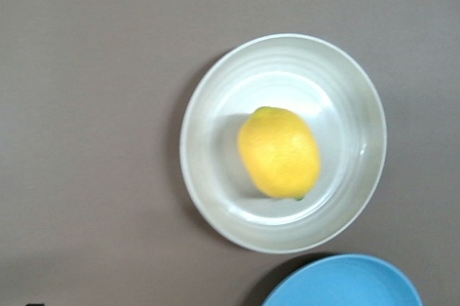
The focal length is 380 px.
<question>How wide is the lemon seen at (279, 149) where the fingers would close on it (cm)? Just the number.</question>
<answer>5.9</answer>
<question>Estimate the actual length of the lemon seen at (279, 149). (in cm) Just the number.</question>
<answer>8.5</answer>
